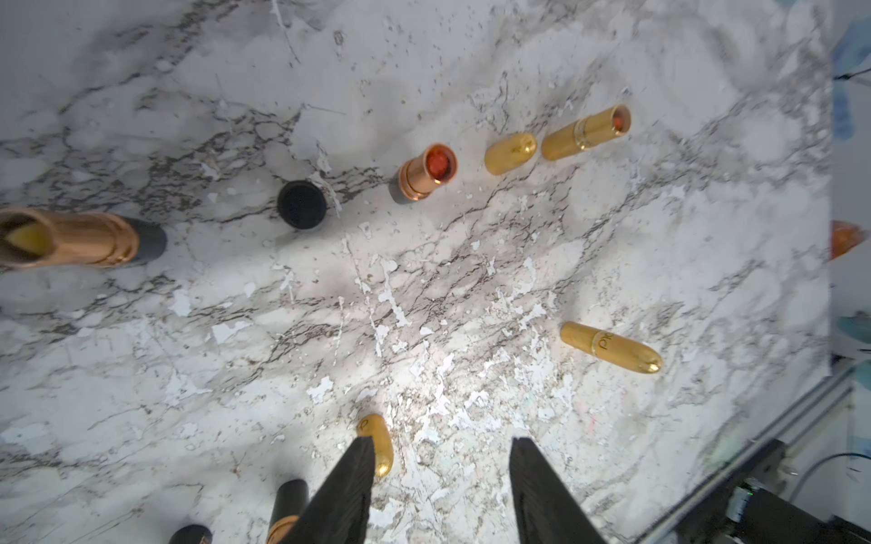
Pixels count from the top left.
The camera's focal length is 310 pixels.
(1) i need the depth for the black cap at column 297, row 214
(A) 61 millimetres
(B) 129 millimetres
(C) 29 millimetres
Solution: B
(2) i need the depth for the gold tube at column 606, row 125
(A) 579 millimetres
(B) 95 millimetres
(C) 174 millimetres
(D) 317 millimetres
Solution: C
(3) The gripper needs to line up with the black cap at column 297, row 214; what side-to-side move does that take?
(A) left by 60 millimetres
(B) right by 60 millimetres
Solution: A
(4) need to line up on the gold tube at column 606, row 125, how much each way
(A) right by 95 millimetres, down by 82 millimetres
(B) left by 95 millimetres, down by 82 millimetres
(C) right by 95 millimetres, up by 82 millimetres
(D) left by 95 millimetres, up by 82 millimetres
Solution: C
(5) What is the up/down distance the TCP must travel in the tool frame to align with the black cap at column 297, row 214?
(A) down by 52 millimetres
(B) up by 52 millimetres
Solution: B
